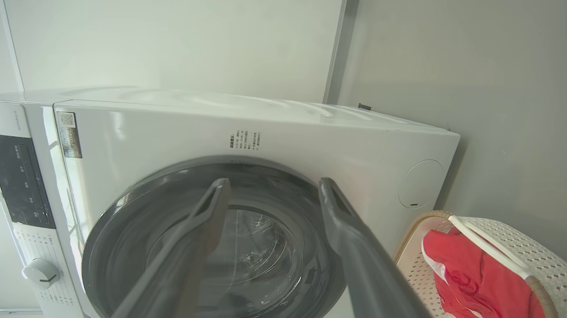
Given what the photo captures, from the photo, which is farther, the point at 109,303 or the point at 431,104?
the point at 431,104

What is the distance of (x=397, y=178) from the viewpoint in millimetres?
467

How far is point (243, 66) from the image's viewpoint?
93.5 cm

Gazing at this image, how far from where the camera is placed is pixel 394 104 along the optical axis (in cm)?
72.5

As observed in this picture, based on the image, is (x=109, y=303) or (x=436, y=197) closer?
(x=109, y=303)

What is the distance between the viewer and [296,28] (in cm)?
92.7

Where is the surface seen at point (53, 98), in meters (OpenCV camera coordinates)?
(-0.375, -0.100, 0.370)

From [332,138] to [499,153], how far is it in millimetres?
317

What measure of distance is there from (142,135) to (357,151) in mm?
363

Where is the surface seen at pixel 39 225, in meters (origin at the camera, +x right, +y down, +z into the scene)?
(-0.436, 0.117, 0.382)

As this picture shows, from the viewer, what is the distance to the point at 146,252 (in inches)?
15.48

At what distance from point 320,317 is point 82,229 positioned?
51.4cm

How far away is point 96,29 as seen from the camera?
31.35 inches

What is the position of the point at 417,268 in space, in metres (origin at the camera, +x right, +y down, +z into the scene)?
(0.276, 0.225, 0.450)

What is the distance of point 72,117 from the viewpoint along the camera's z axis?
325 millimetres

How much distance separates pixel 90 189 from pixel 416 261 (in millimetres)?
607

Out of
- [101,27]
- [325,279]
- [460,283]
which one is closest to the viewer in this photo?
[460,283]

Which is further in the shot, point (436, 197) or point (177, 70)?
point (177, 70)

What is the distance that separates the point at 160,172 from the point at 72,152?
13.1cm

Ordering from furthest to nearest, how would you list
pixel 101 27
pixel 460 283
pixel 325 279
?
pixel 101 27
pixel 325 279
pixel 460 283

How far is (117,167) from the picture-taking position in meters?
0.36

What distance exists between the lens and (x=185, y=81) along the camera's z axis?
2.990 feet

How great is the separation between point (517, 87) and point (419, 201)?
0.27 metres
